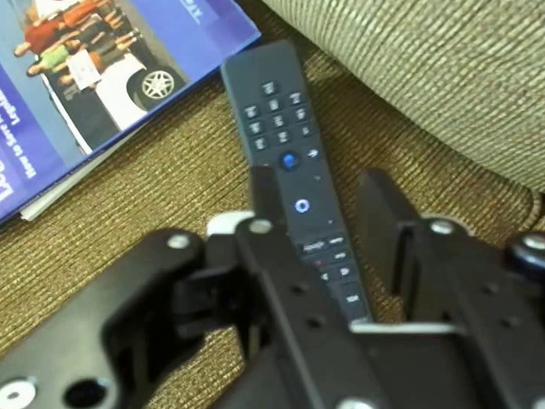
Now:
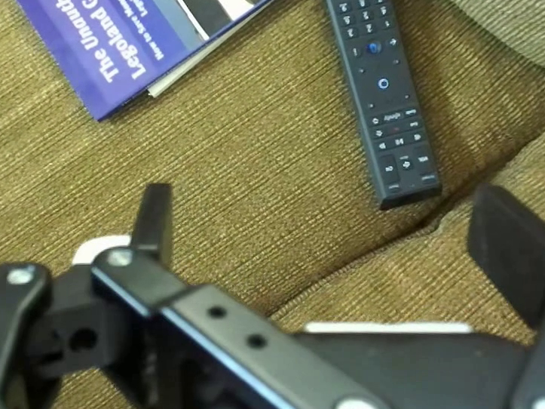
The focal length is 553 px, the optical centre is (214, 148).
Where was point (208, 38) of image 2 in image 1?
[91, 151]
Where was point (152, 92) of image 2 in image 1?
[26, 215]
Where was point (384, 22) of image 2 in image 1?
[301, 128]
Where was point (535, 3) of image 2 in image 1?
[475, 106]
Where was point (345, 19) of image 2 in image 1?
[253, 127]
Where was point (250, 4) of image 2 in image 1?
[143, 111]
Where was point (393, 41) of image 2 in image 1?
[314, 152]
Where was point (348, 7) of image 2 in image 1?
[257, 112]
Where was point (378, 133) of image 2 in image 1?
hidden
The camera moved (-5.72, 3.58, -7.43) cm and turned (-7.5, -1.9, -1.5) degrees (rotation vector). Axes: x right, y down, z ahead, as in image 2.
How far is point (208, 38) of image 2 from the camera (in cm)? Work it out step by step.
Match in image 1: (91, 151)
Lens distortion: small
Corrected for the turn = (91, 151) rotated by (7.5, 1.9, 1.5) degrees = (110, 75)
Shift in x = 110 − 208 = -98 px
Pixels from centre = 110 − 214 = -104 px
Depth = (focal length × move right − pixels from centre × move ahead) / shift = (553 × (-5.72) − (-104) × (-7.43)) / (-98) = (-3163.16 − 772.72) / (-98) = -3935.88 / (-98) = 40.2 cm
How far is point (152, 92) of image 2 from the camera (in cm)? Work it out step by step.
Match in image 1: (26, 215)
Lens distortion: small
Corrected for the turn = (26, 215) rotated by (7.5, 1.9, 1.5) degrees = (47, 137)
Shift in x = 47 − 152 = -105 px
Pixels from centre = 47 − 214 = -167 px
Depth = (focal length × move right − pixels from centre × move ahead) / shift = (553 × (-5.72) − (-167) × (-7.43)) / (-105) = (-3163.16 − 1240.81) / (-105) = -4403.97 / (-105) = 41.9 cm
